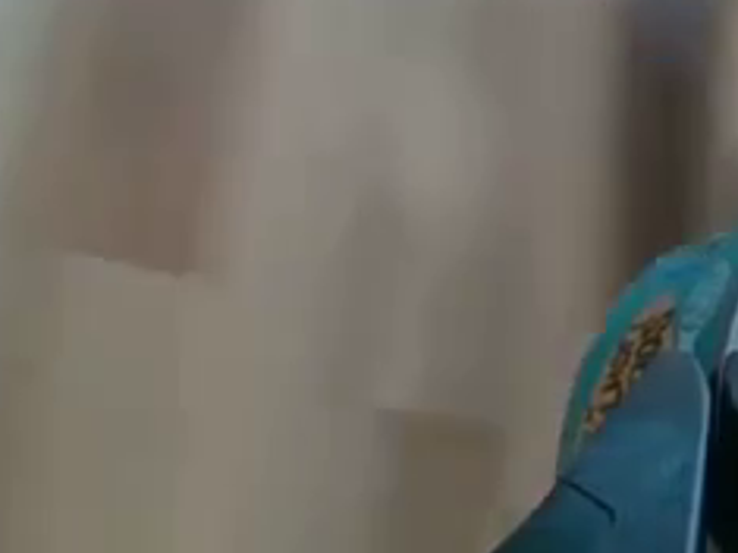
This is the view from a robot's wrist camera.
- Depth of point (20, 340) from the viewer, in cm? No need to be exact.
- 19 cm
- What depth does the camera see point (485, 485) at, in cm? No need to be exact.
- 25 cm
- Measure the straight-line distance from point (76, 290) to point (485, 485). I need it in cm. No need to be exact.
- 11 cm
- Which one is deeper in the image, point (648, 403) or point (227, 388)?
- point (227, 388)
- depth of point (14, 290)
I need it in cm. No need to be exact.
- 19 cm
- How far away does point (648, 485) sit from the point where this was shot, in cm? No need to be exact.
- 7 cm
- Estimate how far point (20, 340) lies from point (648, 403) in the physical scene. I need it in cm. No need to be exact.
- 13 cm
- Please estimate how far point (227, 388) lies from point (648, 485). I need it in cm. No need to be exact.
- 15 cm
